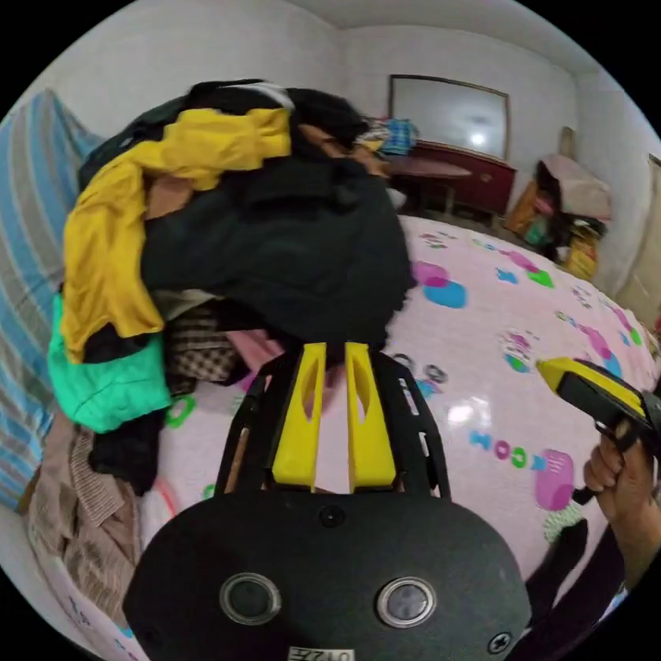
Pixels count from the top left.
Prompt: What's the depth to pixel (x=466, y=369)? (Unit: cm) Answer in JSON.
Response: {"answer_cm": 39.7}

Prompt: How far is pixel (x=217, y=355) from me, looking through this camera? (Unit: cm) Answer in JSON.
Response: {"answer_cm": 35.5}

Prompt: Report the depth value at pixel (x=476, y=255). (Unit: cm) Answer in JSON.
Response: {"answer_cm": 65.5}

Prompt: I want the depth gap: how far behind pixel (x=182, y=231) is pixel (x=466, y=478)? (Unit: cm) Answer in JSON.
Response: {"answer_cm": 7.7}

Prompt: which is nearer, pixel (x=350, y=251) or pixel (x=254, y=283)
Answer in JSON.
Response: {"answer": "pixel (x=254, y=283)"}

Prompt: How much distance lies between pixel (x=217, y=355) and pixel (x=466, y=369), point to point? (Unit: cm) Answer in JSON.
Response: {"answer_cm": 47.6}

